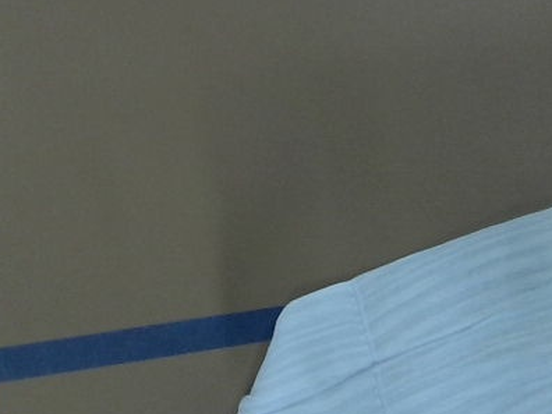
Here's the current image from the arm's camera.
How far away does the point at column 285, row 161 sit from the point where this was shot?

205 millimeters

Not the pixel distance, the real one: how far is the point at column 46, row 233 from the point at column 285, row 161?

76 millimeters

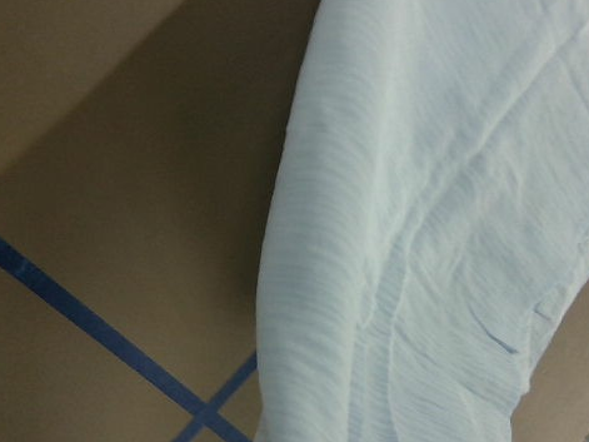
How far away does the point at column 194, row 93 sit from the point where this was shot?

250 millimeters

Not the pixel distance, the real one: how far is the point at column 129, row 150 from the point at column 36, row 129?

37 millimeters

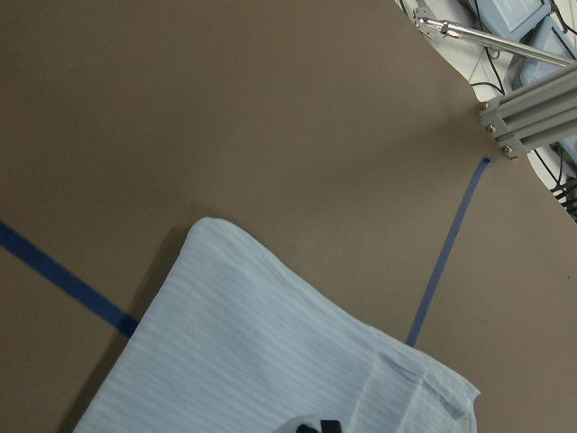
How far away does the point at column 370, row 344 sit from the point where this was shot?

335 millimeters

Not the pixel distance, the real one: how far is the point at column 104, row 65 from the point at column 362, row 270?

242 millimeters

